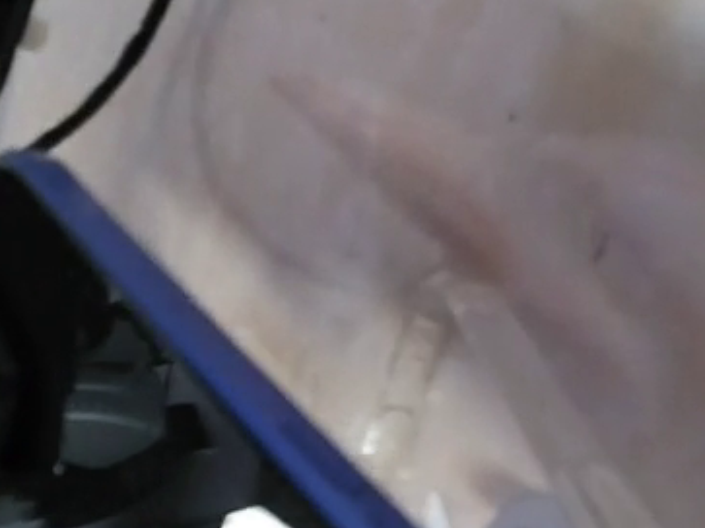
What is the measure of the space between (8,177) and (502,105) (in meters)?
0.093

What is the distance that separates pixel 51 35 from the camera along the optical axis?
0.560m

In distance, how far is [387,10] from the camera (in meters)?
0.227

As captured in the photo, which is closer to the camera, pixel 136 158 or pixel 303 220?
pixel 303 220

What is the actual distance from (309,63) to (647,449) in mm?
153

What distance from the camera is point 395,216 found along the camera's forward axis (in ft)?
0.690

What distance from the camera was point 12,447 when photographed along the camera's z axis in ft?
0.410

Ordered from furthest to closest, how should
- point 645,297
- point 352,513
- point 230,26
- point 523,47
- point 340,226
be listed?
point 230,26 > point 340,226 > point 523,47 > point 645,297 > point 352,513

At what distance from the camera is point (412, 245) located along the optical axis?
0.665ft

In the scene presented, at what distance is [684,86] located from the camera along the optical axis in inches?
5.70

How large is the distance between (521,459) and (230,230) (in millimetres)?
144

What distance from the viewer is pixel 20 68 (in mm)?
636

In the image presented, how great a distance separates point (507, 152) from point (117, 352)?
96mm

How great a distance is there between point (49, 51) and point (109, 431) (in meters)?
0.496

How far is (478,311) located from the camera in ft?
0.591

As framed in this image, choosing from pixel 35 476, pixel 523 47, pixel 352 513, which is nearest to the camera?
pixel 352 513

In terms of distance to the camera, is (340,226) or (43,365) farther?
(340,226)

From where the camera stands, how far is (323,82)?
0.817 ft

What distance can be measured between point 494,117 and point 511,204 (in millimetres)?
19

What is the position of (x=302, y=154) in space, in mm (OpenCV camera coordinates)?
(-13, -28, 252)

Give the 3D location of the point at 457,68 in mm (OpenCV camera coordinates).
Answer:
(21, -40, 199)

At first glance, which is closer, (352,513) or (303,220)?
(352,513)

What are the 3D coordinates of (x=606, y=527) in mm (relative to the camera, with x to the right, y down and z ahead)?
(38, 40, 144)
